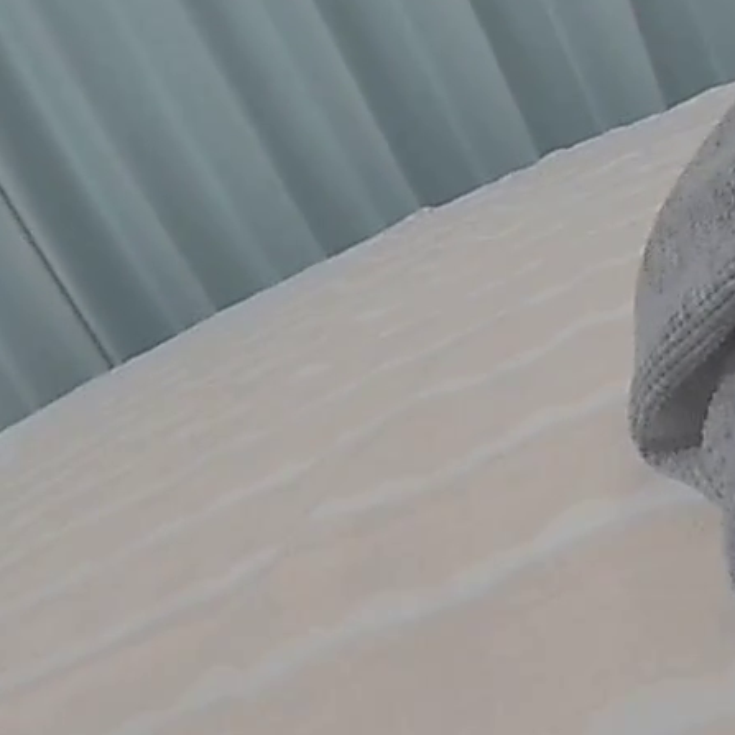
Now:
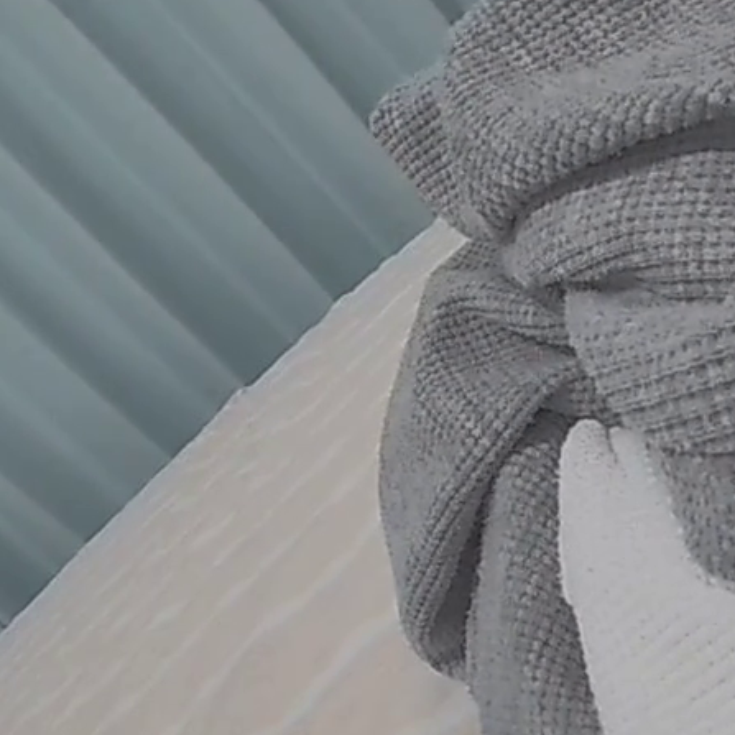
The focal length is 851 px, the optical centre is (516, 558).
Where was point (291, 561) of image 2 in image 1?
[471, 345]
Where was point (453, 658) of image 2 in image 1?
[674, 443]
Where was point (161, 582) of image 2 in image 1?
[309, 346]
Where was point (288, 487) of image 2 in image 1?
[475, 287]
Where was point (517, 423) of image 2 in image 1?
out of view
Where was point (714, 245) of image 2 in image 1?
out of view
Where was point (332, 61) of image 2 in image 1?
out of view
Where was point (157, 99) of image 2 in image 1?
out of view
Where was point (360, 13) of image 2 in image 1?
out of view
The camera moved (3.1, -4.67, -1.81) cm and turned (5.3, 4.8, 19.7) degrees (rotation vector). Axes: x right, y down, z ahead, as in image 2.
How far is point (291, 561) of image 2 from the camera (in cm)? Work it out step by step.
Same point in image 1: (471, 345)
Lens distortion: small
Corrected for the turn = (471, 345) rotated by (-5.3, -4.8, -19.7) degrees = (346, 463)
Shift in y = 463 - 561 = -98 px
Pixels from centre = 463 - 558 = -95 px
Depth = (focal length * move down - pixels from centre * move ahead) / shift = (851 * (-4.67) - (-95) * (-1.81)) / (-98) = (-3974.17 - 171.95) / (-98) = -4146.12 / (-98) = 42.3 cm
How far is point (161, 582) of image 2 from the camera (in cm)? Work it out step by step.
Same point in image 1: (309, 346)
Lens distortion: too large to triangulate
Depth by eye ~ 57.8 cm
